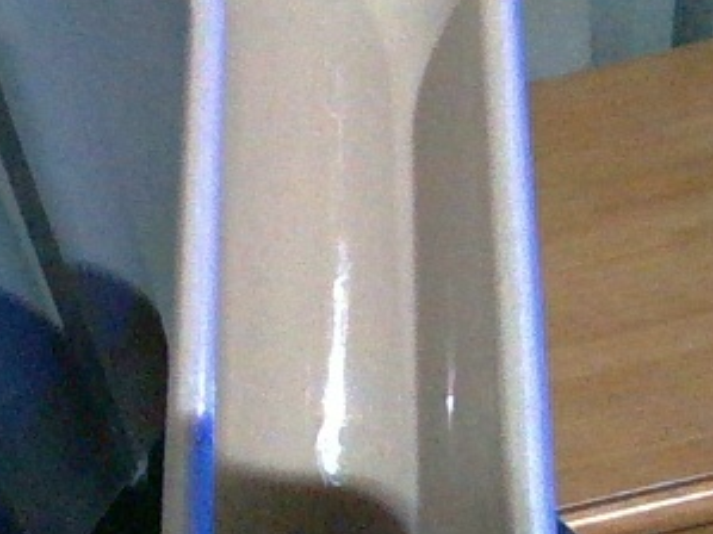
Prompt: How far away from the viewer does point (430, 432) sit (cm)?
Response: 8.6cm.

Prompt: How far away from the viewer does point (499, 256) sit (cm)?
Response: 7.4cm.

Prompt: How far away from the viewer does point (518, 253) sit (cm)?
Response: 7.3cm.

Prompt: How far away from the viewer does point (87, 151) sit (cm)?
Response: 69.9cm.

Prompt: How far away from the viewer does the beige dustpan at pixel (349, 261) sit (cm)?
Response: 9.5cm.

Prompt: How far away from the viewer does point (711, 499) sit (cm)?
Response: 46.0cm.

